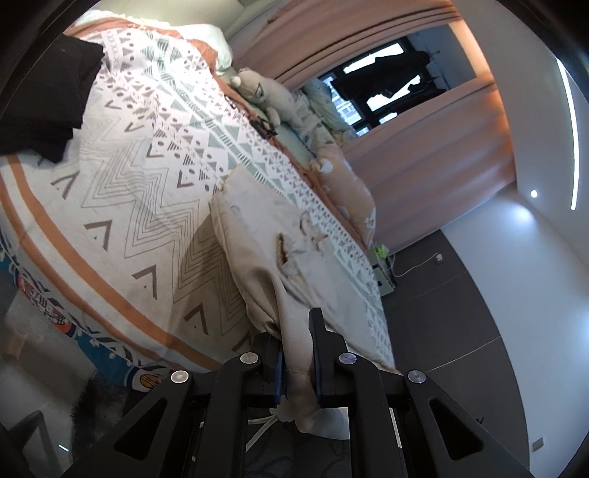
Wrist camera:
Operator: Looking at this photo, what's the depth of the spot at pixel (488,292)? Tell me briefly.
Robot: 1.39 m or so.
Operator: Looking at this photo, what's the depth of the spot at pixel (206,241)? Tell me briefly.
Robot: 0.34 m or so.
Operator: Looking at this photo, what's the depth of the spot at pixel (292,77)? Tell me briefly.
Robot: 1.28 m or so.
